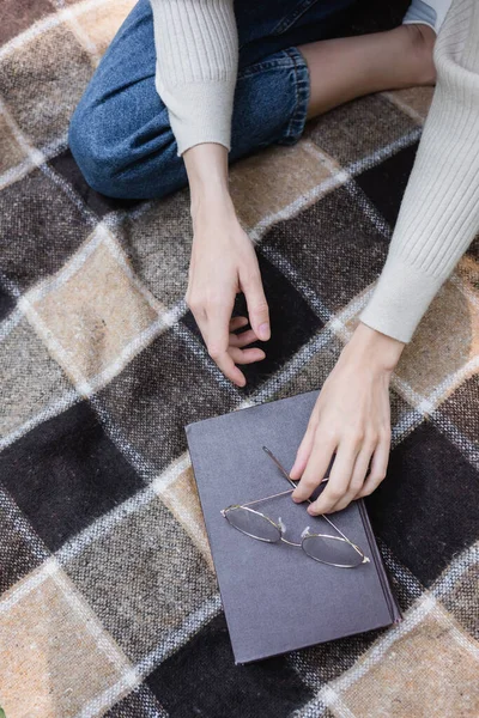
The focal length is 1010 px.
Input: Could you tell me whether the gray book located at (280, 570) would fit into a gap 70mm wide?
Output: No
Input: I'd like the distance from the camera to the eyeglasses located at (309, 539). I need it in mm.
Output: Approx. 884mm
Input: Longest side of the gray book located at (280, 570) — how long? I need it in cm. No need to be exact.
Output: Approx. 21cm
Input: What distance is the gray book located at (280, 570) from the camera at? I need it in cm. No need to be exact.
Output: Approx. 89cm
